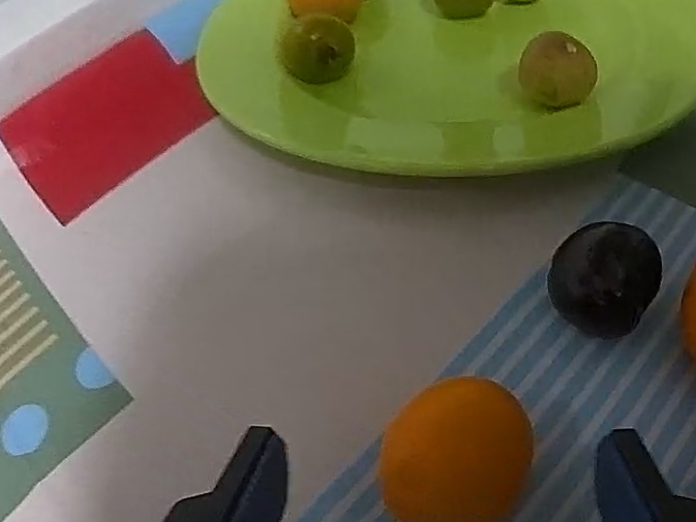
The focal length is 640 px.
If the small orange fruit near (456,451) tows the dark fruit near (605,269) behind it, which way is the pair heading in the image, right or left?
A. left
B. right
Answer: A
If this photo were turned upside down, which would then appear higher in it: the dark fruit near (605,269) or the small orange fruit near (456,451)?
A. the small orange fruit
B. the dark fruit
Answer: A
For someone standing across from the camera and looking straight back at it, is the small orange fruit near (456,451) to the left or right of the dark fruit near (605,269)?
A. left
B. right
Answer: B
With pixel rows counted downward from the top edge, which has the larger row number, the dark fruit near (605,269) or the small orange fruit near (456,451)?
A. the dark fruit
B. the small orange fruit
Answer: B
